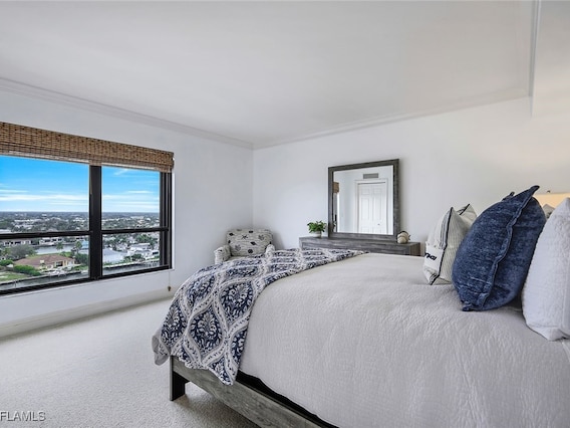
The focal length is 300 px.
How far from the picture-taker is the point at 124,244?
4.06 metres

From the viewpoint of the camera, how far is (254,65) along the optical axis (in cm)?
260

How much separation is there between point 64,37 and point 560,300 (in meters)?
3.17

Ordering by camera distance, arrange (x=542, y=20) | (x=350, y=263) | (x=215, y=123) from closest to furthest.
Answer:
(x=542, y=20), (x=350, y=263), (x=215, y=123)

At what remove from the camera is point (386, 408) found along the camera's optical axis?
1.05m

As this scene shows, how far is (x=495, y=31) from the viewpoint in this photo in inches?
80.5

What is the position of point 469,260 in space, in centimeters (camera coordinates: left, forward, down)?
(-75, 121, 19)

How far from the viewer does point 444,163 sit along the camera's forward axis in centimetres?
355

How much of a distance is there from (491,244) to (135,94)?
3507mm

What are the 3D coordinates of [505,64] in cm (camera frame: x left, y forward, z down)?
(-186, 250, -126)

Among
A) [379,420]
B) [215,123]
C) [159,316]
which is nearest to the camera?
[379,420]

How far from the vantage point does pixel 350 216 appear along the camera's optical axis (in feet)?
14.2

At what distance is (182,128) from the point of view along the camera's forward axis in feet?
14.6

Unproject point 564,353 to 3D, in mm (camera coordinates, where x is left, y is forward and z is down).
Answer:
(-805, 843, 400)

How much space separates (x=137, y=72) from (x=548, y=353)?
3.29 m

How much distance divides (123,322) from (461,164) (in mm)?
4150

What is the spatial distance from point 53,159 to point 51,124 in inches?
14.6

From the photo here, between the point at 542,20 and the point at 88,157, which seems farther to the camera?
the point at 88,157

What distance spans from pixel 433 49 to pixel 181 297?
253 cm

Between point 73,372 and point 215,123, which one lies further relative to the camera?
point 215,123

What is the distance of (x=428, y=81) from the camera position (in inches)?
113

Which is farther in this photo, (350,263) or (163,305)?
(163,305)

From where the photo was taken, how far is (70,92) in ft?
10.8
